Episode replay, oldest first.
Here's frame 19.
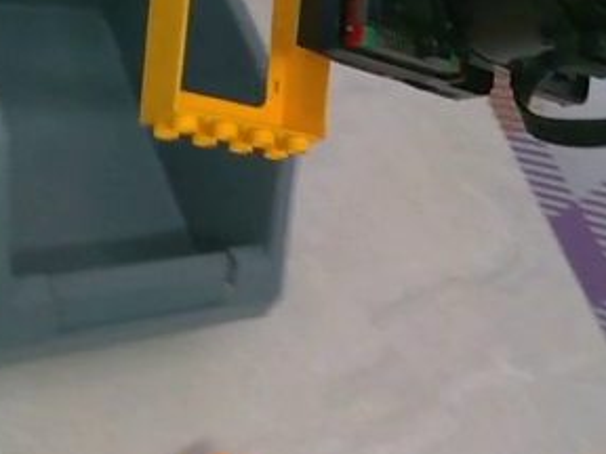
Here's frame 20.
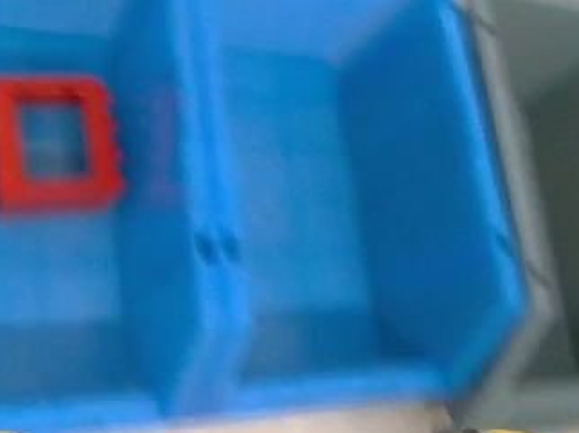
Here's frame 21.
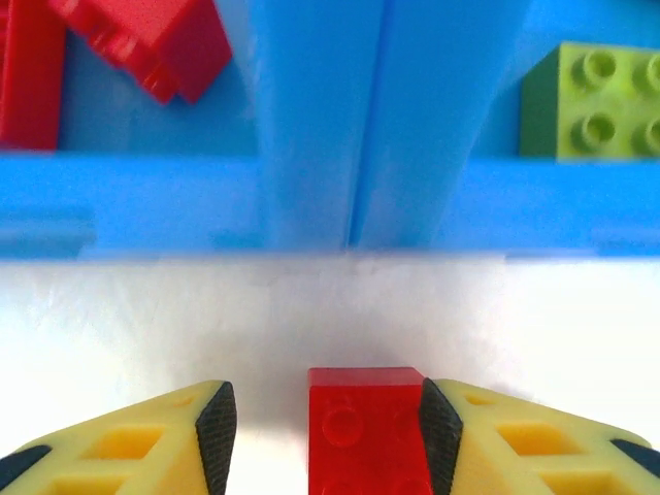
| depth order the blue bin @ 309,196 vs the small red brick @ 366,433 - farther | small red brick |
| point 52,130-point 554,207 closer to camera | point 554,207 |
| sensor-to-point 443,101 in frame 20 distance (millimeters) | 381 |
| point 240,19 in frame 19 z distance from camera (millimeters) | 424 |
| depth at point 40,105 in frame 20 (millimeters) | 374 |
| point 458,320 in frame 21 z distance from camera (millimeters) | 119 |
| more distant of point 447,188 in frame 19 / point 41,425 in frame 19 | point 447,188 in frame 19 |
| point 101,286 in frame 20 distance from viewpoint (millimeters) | 363 |
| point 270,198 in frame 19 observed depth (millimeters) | 412 |
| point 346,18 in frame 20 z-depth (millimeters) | 429 |
